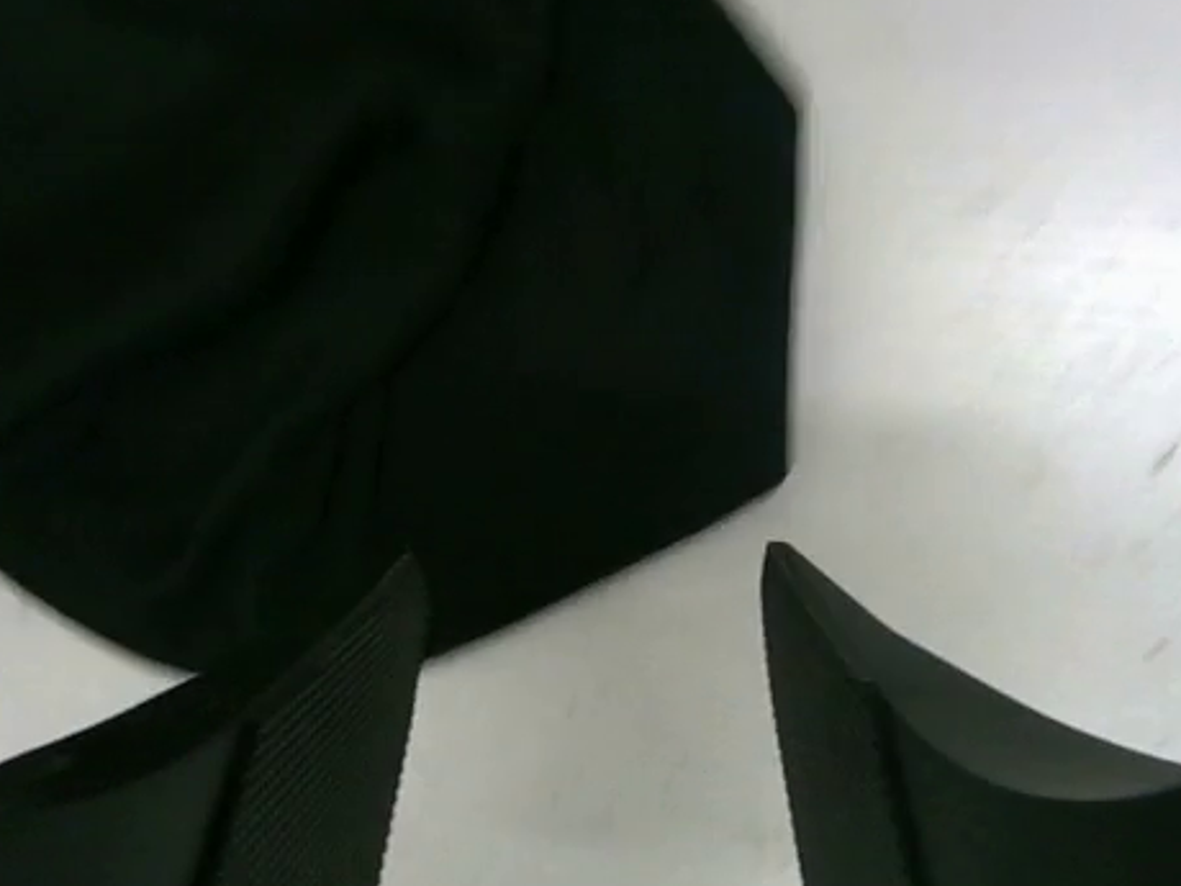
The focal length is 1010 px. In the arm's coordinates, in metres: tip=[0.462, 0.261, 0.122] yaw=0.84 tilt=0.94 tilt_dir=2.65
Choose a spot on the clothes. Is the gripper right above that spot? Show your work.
Clothes: pixel (263, 201)
Going straight down, the gripper lands at: (728, 531)
Offset right in the picture ≈ -0.123 m
Offset up in the picture ≈ 0.089 m
Picture right, in the arm's axes = (cos(yaw), sin(yaw)) = (cos(0.84), sin(0.84)) = (0.667, 0.745)
Picture up, in the arm's axes = (-sin(yaw), cos(yaw)) = (-0.745, 0.667)
Move = offset right * picture right + offset up * picture up = -0.123 * (0.667, 0.745) + 0.089 * (-0.745, 0.667) = (-0.148, -0.032) m
Target = tip + move = (0.462, 0.261) + (-0.148, -0.032) = (0.314, 0.229) m
Distance to move = sqrt((-0.148)^2 + (-0.032)^2) = 0.151 m
Lined up (within 0.02 m)? 0.151 >= 0.02, so no
